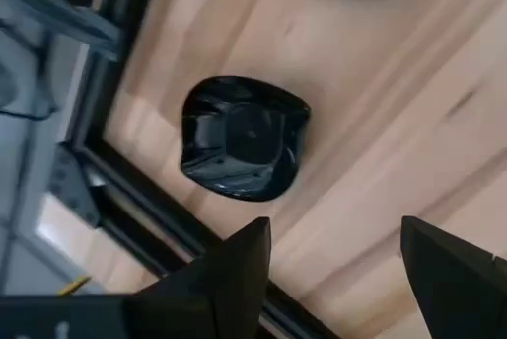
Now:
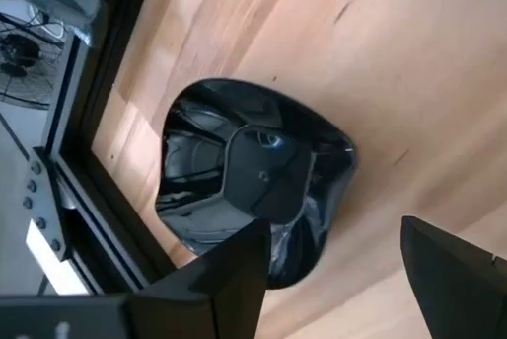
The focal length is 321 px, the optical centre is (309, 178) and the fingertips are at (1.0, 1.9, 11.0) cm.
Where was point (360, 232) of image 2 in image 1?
[318, 157]
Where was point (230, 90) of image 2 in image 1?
[230, 83]
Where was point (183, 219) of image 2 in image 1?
[205, 169]
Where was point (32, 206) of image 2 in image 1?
[61, 191]
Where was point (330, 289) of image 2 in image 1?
[305, 196]
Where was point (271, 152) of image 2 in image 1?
[256, 119]
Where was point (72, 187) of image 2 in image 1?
[99, 168]
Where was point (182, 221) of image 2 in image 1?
[205, 171]
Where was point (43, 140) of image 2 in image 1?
[68, 136]
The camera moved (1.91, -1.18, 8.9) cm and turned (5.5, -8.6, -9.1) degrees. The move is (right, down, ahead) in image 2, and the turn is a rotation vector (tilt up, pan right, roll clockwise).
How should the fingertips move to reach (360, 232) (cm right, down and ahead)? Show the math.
Same point in image 1: (318, 157)
Lens distortion: small
Corrected for the turn = (318, 157) rotated by (-5.5, 8.6, 9.1) degrees = (367, 193)
Shift in y = 193 − 232 = -39 px
Pixels from centre = 193 − 178 = 15 px
Depth = (focal length × move down − pixels from centre × move ahead) / shift = (321 × (-1.18) − 15 × 8.9) / (-39) = (-378.78 − 133.5) / (-39) = -512.28 / (-39) = 13.1 cm
Right of the camera = (x − centre x) × depth / focal length = (360 − 309) × 13.1 / 321 = 2.1 cm
Down from the camera = (y − centre y) × depth / focal length = (232 − 178) × 13.1 / 321 = 2.2 cm
Offset = (right, down, depth) − fingertips = (2.1, 2.2, 13.1) − (1.0, 1.9, 11.0) = (1.1, 0.3, 2.1) cm
Between the fingers? no
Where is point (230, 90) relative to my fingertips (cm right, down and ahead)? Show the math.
Same point in image 1: (230, 83)
Lens distortion: small
Corrected for the turn = (230, 83) rotated by (-5.5, 8.6, 9.1) degrees = (294, 110)
Shift in x = 294 − 230 = 64 px
Pixels from centre = 294 − 309 = -15 px
Depth = (focal length × move right − pixels from centre × move ahead) / shift = (321 × 1.91 − (-15) × 8.9) / 64 = (613.11 − (-133.5)) / 64 = 746.61 / 64 = 11.7 cm
Right of the camera = (x − centre x) × depth / focal length = (230 − 309) × 11.7 / 321 = -2.9 cm
Down from the camera = (y − centre y) × depth / focal length = (90 − 178) × 11.7 / 321 = -3.2 cm
Offset = (right, down, depth) − fingertips = (-2.9, -3.2, 11.7) − (1.0, 1.9, 11.0) = (-3.9, -5.1, 0.7) cm
Between the fingers? no
